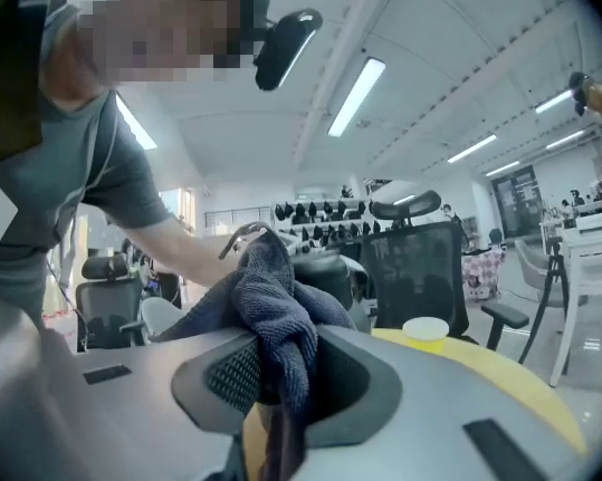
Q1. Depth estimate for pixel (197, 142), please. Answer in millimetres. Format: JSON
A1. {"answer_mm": 2188}

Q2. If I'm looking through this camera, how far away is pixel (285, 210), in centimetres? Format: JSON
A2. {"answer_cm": 273.6}

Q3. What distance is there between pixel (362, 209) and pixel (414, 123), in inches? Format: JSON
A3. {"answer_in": 74.4}

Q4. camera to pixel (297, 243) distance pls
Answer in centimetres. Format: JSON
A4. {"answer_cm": 29.8}

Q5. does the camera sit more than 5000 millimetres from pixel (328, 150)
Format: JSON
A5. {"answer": false}

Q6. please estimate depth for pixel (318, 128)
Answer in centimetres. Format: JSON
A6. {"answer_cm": 244.4}

